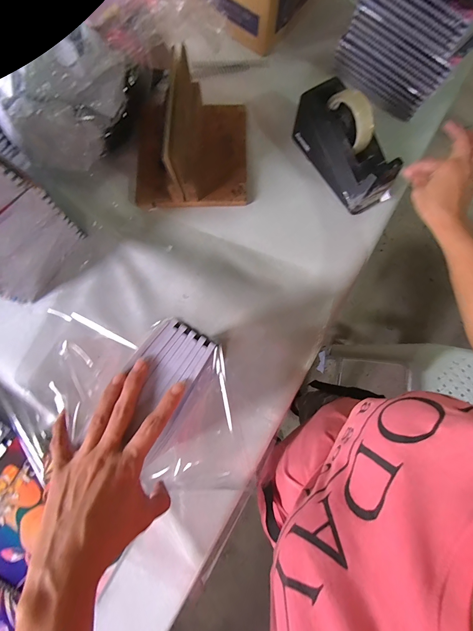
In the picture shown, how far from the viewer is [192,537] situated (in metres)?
0.40

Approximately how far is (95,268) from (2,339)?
0.19 meters

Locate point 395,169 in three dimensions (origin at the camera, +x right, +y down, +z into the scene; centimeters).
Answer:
(24.5, -22.6, 44.7)

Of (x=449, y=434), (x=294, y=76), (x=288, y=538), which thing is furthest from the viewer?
(x=294, y=76)

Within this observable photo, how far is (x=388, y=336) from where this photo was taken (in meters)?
1.27

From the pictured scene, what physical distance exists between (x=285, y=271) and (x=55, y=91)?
0.44 m

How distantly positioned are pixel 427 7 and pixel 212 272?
498 mm

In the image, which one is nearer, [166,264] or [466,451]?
[466,451]

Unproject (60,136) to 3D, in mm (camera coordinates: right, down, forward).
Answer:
(-290, -294, 476)

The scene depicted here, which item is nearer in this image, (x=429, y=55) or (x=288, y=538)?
(x=288, y=538)

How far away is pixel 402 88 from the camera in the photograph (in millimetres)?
525

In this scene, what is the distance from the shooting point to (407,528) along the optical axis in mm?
182

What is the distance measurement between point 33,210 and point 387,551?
0.51m

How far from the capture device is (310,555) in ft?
0.68

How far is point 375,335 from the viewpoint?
1.25m

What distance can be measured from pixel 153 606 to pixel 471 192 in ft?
2.32

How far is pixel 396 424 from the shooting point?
24.1cm

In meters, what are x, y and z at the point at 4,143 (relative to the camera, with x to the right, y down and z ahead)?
(-0.405, -0.299, 0.504)

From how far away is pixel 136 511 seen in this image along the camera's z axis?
24.3cm

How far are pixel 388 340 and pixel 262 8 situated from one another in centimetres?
115.9

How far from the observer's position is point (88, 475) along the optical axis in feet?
0.77

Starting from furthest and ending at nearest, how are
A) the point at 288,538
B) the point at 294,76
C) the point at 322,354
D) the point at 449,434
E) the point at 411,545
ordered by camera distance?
the point at 322,354
the point at 294,76
the point at 288,538
the point at 449,434
the point at 411,545

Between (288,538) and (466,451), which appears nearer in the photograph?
(466,451)
